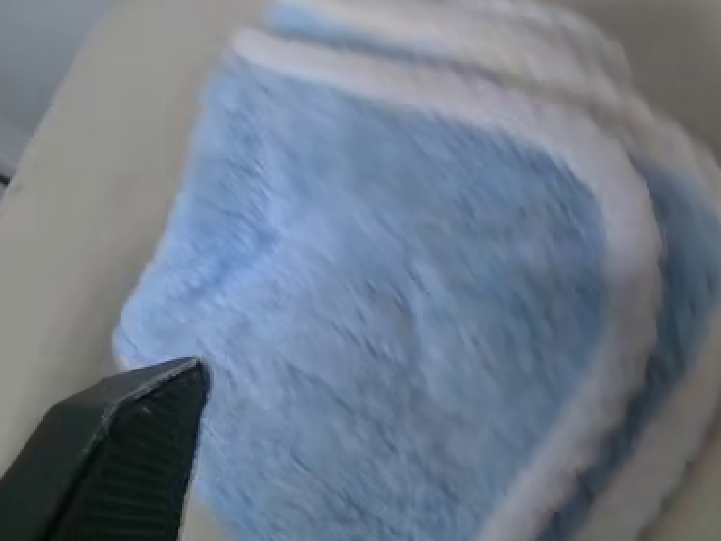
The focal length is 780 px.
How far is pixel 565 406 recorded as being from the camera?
111 mm

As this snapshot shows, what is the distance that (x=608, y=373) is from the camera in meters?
0.11

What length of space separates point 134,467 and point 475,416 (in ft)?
0.20

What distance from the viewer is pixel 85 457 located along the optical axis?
0.220 ft

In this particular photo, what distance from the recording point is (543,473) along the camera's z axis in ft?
0.36

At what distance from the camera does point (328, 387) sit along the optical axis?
0.471 ft

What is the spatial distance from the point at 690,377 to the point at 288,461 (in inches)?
3.00

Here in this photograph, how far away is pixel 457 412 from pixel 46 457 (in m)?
0.07

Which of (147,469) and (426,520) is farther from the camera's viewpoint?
(426,520)

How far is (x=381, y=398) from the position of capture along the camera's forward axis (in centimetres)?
13.4

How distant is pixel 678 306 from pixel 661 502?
28mm

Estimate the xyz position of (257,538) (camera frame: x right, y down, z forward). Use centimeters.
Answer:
(-2.0, 5.2, 14.7)

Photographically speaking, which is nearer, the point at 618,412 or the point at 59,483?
the point at 59,483

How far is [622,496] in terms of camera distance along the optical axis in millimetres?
106

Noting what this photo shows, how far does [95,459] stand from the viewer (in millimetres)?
68

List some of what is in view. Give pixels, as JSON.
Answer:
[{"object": "towel", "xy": [418, 363]}]

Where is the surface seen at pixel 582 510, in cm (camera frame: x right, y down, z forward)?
(3.3, 3.5, 10.9)
